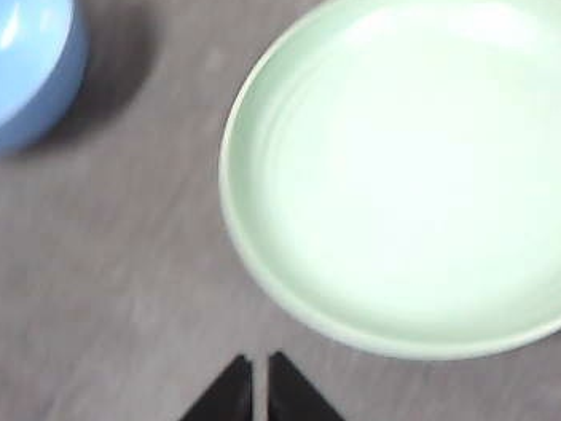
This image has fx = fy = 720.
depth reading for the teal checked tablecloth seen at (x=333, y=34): Not found
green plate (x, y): (x=451, y=158)
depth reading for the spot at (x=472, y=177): 34.4 centimetres
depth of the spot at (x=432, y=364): 31.8 centimetres
